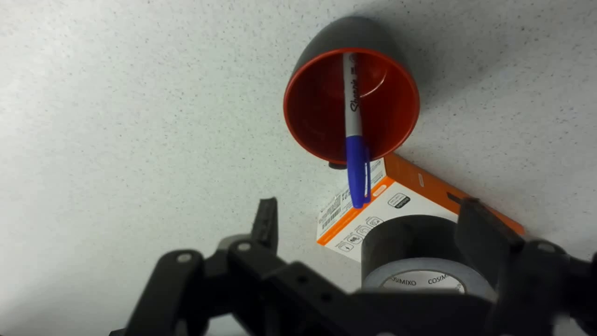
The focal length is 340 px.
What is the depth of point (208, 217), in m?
0.452
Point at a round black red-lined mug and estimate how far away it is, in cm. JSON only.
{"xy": [353, 34], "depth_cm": 22.3}
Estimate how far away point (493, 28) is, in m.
0.258
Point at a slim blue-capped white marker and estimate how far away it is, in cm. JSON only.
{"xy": [357, 152], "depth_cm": 24.0}
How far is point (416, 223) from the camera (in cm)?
33.0
